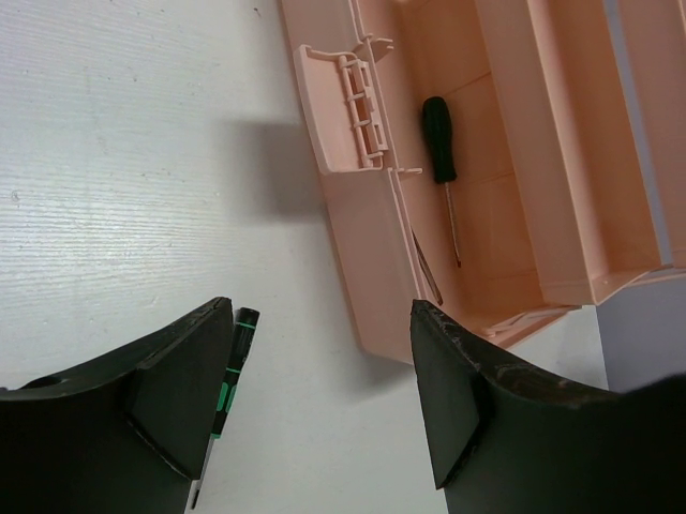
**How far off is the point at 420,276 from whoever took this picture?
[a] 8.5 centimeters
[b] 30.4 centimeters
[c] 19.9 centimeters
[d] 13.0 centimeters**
[b] 30.4 centimeters

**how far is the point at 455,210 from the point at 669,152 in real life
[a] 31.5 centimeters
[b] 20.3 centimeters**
[b] 20.3 centimeters

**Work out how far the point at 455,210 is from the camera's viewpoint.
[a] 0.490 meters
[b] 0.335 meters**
[a] 0.490 meters

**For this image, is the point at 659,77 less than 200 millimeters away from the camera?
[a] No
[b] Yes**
[a] No

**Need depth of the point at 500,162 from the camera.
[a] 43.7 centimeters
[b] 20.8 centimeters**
[a] 43.7 centimeters

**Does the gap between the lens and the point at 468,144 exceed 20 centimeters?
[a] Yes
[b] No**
[a] Yes

